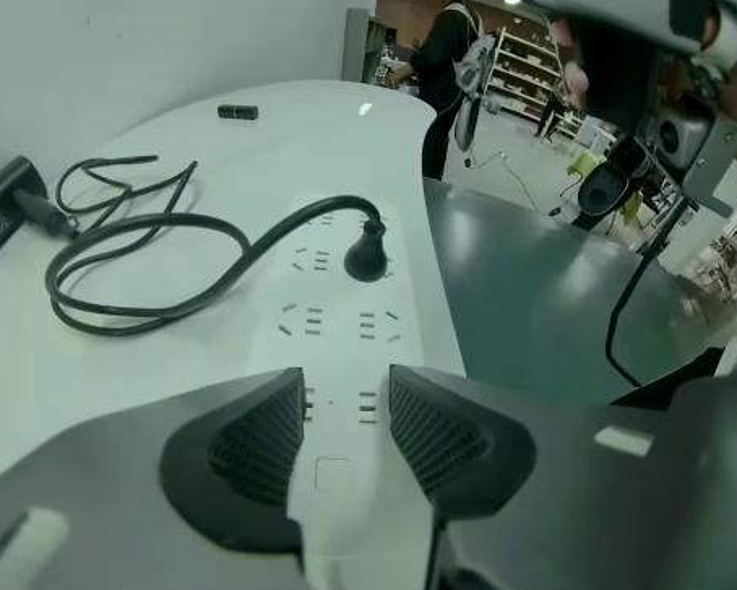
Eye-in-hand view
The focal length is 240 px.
Query: Find the depth of the power strip at (343,322). Give it in inches.
Result: 6.4 inches
Query: Quick check: how far is the power strip at (343,322) from the black plug at (366,260)? Give it in inches.
Result: 1.9 inches
Query: Is pixel (517,90) nearer the camera than the black plug at (366,260), or is it the reverse?
Result: the black plug at (366,260)
Query: Camera-to-pixel (124,216) range? Give it in inches.
Result: 6.8 inches
Query: Who is nearer to the camera, pixel (293,150) or pixel (221,350)?
Result: pixel (221,350)
Query: need distance pixel (517,90) to pixel (124,216)
Give it in inches.
Result: 218.5 inches
Query: How distant is pixel (385,447) from pixel (293,150)? Give it in inches.
Result: 12.9 inches
Query: Which is the more distant of pixel (278,91) and pixel (385,447)?
Result: pixel (278,91)
